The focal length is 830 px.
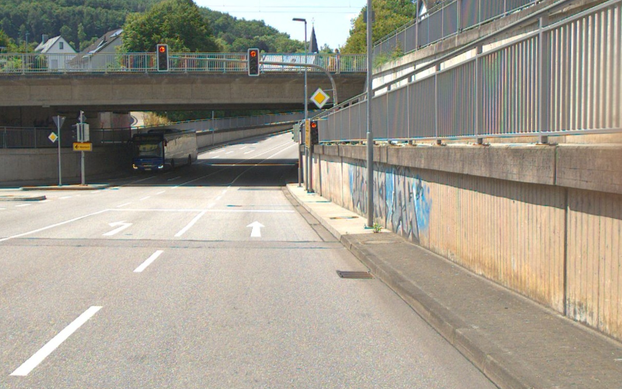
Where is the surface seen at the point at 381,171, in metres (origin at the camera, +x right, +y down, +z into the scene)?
(1.60, -0.49, 19.21)

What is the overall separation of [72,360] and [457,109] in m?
7.29

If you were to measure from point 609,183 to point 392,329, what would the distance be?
2.55 metres

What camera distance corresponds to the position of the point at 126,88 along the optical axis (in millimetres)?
52379

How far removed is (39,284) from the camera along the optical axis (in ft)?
35.1

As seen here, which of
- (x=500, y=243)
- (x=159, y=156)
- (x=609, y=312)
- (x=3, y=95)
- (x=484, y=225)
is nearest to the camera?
(x=609, y=312)

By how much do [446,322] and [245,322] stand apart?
6.38 feet

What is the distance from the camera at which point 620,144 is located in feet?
24.8

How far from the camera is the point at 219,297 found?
32.0ft

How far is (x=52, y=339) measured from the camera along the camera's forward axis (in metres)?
7.36

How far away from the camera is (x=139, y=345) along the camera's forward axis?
7.15 m

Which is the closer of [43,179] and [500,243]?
[500,243]

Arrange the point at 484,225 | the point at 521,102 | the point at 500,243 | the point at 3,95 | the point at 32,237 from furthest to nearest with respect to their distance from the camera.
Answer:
the point at 3,95 → the point at 32,237 → the point at 484,225 → the point at 500,243 → the point at 521,102

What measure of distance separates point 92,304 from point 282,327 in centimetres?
250

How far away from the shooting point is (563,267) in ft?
25.8

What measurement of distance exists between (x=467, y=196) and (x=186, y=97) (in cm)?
4354

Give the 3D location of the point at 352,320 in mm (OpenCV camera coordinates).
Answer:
(407, 1204, 8398)

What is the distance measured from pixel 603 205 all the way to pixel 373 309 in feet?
9.79

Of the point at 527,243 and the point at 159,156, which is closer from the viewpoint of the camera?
the point at 527,243

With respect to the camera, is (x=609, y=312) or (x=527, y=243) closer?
(x=609, y=312)

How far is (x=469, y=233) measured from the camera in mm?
11389

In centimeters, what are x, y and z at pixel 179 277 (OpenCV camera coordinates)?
(-187, 111, 1175)

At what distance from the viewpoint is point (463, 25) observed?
26.0 metres
